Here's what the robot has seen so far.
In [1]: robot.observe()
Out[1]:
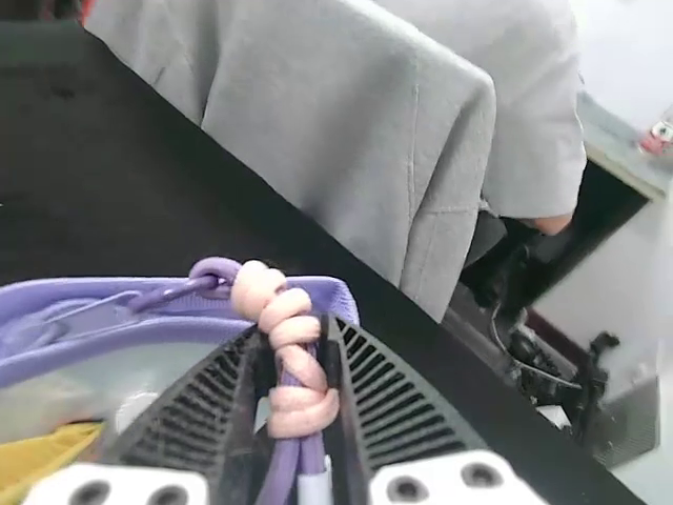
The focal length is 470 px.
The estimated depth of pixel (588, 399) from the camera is 1387 millimetres.
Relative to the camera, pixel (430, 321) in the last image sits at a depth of 487 millimetres.
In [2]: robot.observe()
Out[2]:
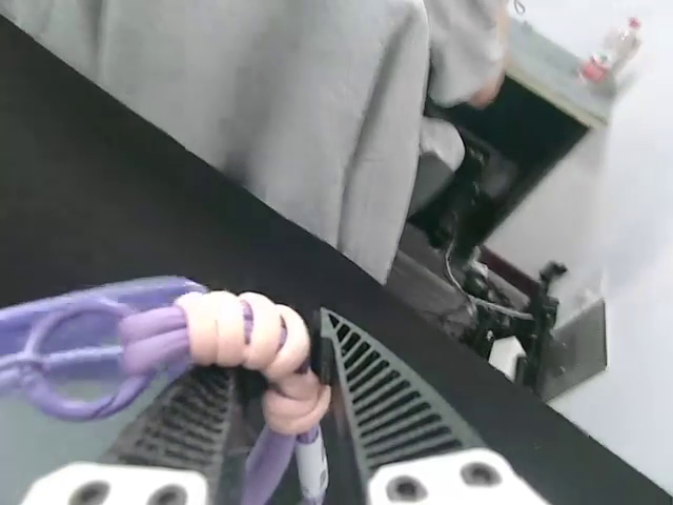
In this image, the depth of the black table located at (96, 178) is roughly 396 millimetres.
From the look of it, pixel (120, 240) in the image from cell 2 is 369 millimetres from the camera.
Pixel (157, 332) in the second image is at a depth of 102 millimetres.
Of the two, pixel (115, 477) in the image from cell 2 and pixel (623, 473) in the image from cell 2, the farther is pixel (623, 473) in the image from cell 2.
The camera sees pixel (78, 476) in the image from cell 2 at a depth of 72 millimetres.
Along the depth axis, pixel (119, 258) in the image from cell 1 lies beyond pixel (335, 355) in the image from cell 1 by 271 millimetres.
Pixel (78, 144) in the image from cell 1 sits 458 millimetres from the camera.
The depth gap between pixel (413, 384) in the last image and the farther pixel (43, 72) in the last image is 349 millimetres.
